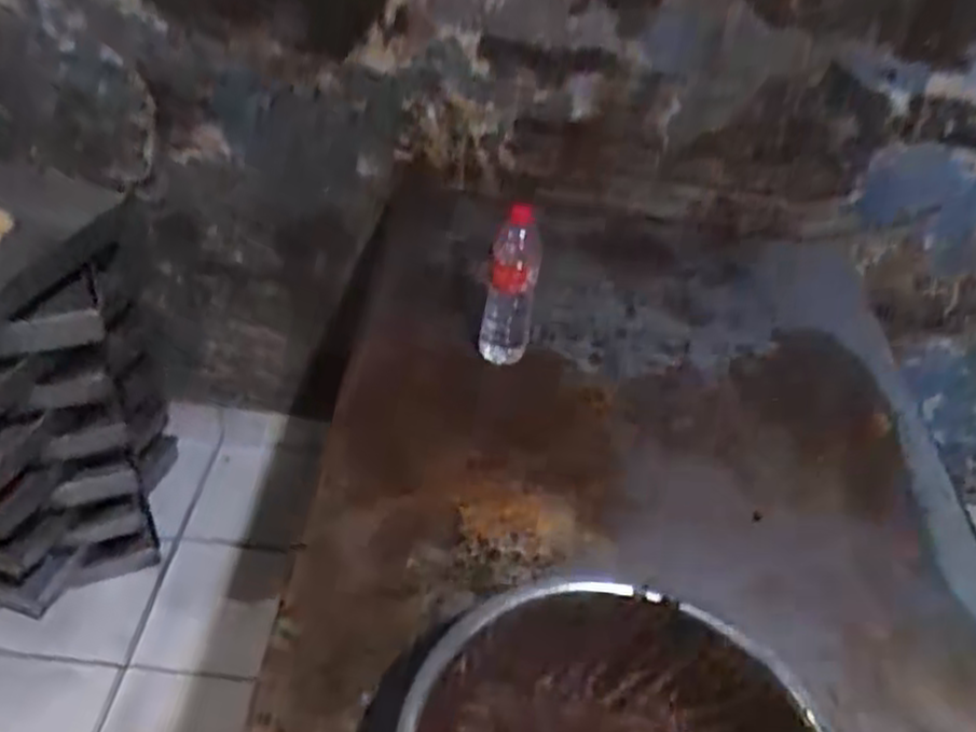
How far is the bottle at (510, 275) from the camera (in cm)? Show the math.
Edges: (523, 203), (500, 366)
True size ≈ 21.9 cm
Size in pixels = √((523 - 500)² + (366 - 203)²) = 165 px
Focal length ≈ 860 px
Depth = focal length × true size / size in pixels = 860 × 21.9 / 165 = 114.1 cm
